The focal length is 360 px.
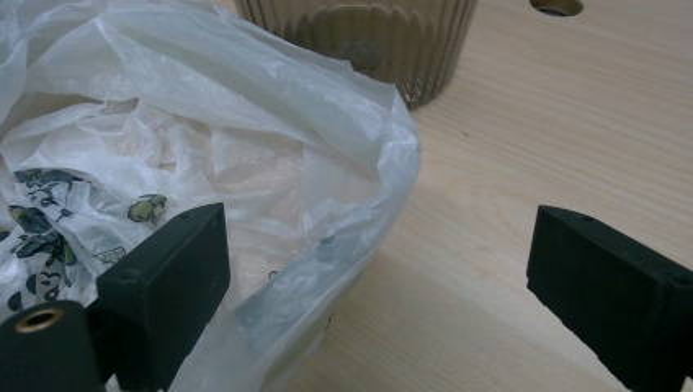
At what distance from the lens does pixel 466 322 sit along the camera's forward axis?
177 millimetres

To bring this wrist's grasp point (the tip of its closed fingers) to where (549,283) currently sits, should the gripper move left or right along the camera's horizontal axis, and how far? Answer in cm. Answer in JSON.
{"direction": "right", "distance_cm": 4.3}

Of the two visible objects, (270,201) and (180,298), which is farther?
(270,201)

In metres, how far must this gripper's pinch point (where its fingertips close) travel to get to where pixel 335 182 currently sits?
0.101

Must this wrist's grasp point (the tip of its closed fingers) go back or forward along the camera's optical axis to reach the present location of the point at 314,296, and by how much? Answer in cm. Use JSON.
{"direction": "forward", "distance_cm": 3.1}

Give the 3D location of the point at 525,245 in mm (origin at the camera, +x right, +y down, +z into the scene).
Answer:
(102, 28, 200)

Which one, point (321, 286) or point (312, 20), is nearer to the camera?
point (321, 286)

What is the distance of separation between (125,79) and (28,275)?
138 millimetres

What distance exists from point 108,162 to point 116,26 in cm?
8.8

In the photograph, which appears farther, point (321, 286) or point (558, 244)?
point (321, 286)

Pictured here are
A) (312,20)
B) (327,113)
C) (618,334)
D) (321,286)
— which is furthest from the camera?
(312,20)

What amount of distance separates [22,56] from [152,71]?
0.266 feet

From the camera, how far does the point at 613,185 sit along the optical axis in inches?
8.75

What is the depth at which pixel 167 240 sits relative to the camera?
0.075 metres

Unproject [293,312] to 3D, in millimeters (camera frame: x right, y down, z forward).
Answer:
(-21, 47, 143)

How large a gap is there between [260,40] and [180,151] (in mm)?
85

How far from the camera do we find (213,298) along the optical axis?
88 millimetres

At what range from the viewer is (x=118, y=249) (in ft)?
0.539

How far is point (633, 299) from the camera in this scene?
66 millimetres

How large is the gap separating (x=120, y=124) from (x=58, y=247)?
98 millimetres

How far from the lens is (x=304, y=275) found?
14.4cm

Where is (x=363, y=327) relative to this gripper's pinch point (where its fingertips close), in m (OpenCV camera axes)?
(0.000, 0.059, 0.065)

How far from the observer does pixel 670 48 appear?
0.304 metres

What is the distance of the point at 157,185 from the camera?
0.687ft

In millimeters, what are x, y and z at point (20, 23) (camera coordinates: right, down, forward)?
(-209, -111, 228)

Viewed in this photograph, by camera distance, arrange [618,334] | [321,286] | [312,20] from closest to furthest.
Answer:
[618,334]
[321,286]
[312,20]

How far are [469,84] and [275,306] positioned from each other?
23.1 centimetres
